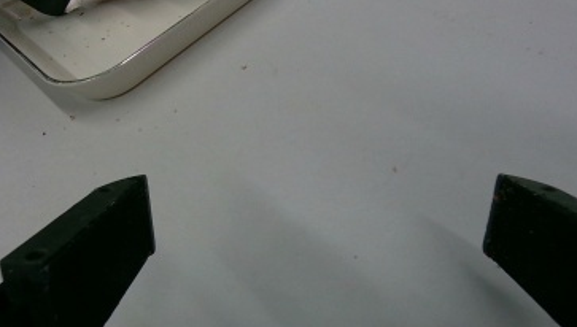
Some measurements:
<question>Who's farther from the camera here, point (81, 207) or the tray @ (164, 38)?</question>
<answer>When point (81, 207) and the tray @ (164, 38) are compared by camera distance, the farther is the tray @ (164, 38).</answer>
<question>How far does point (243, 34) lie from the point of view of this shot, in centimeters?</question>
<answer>Point (243, 34) sits 18.7 centimeters from the camera.</answer>
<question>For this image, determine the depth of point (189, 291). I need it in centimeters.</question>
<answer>Seen from the camera, point (189, 291) lies at a depth of 11.3 centimeters.</answer>
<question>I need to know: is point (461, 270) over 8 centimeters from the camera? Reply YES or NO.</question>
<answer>YES.</answer>
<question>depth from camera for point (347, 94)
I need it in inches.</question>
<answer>Seen from the camera, point (347, 94) lies at a depth of 6.0 inches.</answer>
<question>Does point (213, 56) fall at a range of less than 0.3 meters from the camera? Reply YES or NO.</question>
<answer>YES.</answer>
